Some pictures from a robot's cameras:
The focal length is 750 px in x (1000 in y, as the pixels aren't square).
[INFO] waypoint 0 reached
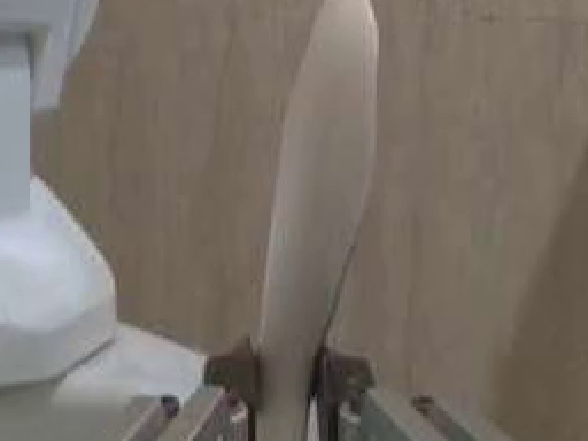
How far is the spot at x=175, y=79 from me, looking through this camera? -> 803 mm.
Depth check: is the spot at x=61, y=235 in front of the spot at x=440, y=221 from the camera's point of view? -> Yes.
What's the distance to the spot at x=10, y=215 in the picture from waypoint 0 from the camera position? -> 454 mm.
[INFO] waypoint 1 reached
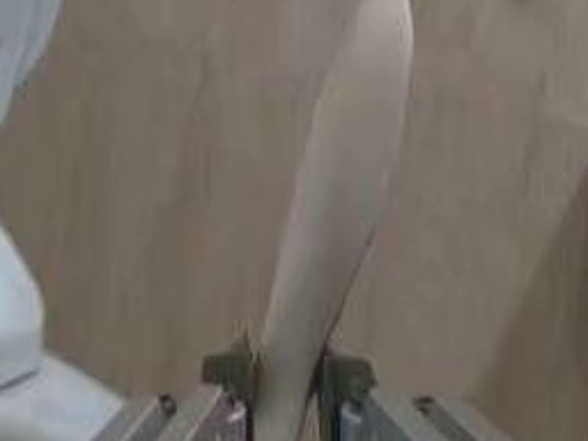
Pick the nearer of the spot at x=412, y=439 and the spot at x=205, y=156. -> The spot at x=412, y=439.
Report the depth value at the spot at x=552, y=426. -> 689 mm.
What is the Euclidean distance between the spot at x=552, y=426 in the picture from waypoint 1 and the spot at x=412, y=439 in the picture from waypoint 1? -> 587 mm.
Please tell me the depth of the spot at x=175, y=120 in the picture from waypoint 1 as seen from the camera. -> 782 mm.
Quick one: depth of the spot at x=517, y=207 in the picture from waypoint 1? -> 680 mm.
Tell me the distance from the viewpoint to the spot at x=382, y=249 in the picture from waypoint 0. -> 762 mm.
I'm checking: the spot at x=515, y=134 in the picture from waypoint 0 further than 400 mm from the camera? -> Yes.
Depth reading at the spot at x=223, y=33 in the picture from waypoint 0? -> 776 mm.
